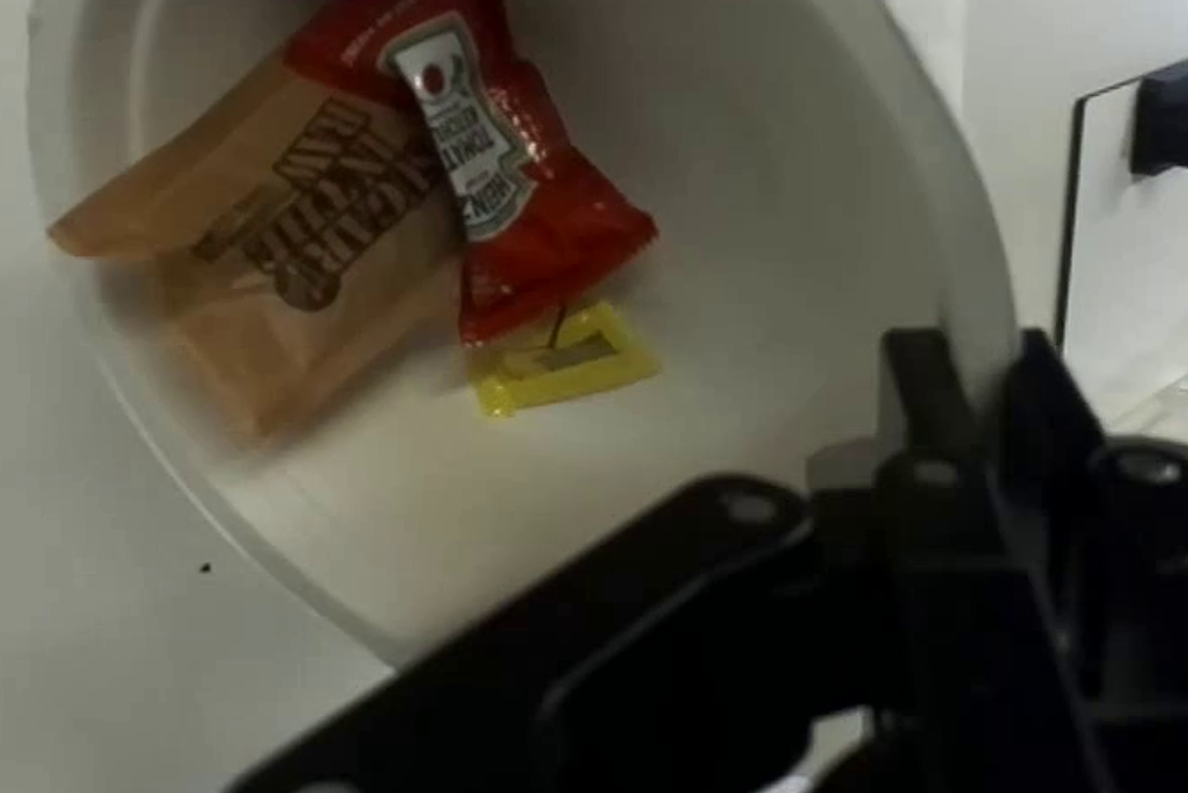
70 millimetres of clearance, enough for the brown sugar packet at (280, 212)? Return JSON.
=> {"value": true}
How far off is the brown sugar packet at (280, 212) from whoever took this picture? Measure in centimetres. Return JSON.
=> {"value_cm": 21.7}
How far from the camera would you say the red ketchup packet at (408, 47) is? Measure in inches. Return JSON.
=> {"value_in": 8.1}
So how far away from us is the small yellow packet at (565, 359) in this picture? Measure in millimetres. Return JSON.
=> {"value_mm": 230}
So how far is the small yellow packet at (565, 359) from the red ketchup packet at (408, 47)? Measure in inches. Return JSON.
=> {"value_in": 2.4}
